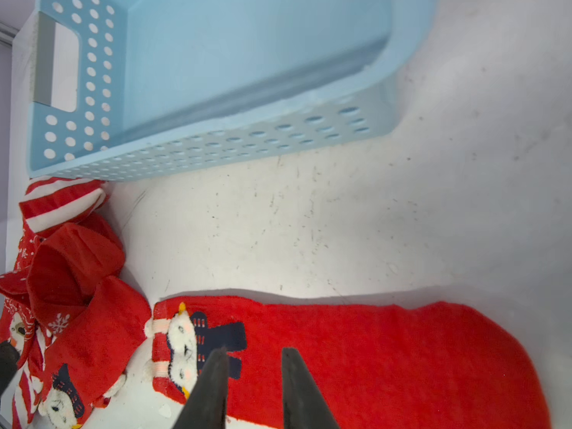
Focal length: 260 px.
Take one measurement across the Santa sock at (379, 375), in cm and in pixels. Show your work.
Physical size ≈ 24.8 cm
Opposite edges: (155, 369), (538, 380)
Size in the image = sqrt((538 - 155)^2 + (380 - 369)^2) = 383 px
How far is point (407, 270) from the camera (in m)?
0.141
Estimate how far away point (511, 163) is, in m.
0.120
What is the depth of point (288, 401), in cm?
7.8
